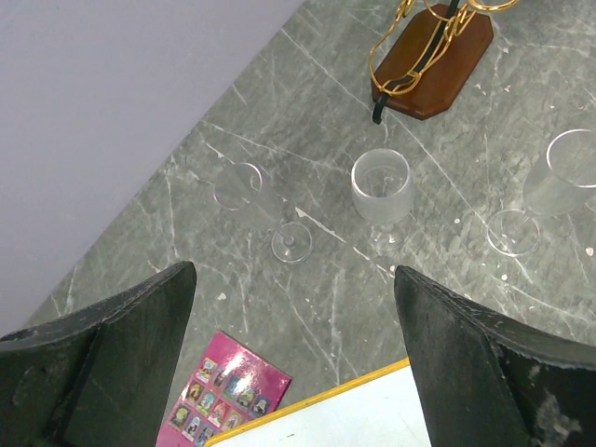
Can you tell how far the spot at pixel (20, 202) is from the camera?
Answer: ~529mm
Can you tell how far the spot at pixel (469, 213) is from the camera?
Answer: ~508mm
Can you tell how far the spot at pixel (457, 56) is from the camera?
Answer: ~579mm
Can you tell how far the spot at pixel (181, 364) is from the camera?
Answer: ~545mm
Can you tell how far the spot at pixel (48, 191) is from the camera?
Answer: ~551mm
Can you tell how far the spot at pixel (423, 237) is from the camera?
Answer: ~515mm
